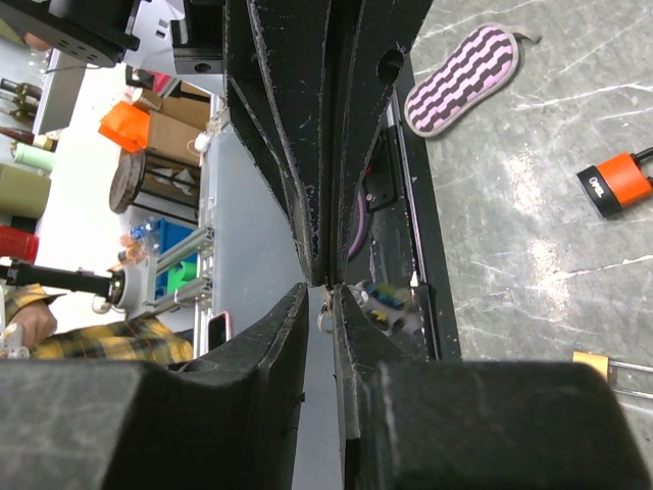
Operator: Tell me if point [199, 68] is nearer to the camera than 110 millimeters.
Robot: nope
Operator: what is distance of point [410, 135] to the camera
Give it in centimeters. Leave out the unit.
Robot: 55.5
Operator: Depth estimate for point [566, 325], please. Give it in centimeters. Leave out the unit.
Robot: 36.9
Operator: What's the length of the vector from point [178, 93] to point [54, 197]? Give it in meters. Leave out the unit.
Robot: 1.083
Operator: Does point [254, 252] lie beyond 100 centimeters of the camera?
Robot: nope
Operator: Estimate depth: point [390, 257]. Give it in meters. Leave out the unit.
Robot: 0.531
